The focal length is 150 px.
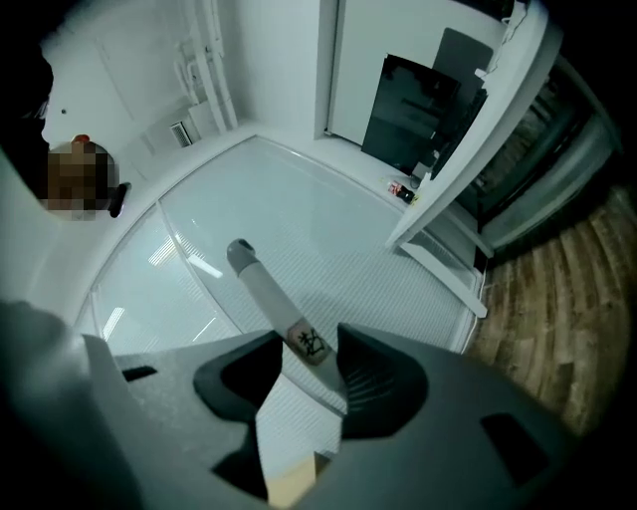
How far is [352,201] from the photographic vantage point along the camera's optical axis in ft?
3.073

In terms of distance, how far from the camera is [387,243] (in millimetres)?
756

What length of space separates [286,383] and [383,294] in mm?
622

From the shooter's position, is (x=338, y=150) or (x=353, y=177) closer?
(x=353, y=177)

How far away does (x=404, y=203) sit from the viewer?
0.904 m

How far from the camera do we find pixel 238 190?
0.949 metres

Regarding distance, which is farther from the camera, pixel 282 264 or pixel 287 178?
pixel 287 178

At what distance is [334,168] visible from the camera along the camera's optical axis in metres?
1.042

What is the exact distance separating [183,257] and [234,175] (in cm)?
70.8

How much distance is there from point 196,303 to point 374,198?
4.103 ft

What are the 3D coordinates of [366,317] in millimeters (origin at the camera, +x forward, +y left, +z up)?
(666, -258, -299)

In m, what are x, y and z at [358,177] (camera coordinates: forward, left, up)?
(1.000, -0.335, 0.561)

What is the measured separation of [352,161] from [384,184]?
329mm

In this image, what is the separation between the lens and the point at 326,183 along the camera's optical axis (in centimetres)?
99.3

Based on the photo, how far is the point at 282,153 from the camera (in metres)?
1.130

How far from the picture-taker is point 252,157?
3.641 feet

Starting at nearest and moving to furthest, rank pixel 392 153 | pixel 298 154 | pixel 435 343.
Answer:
pixel 435 343, pixel 392 153, pixel 298 154

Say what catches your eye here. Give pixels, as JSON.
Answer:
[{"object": "grey handle", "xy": [267, 290]}]
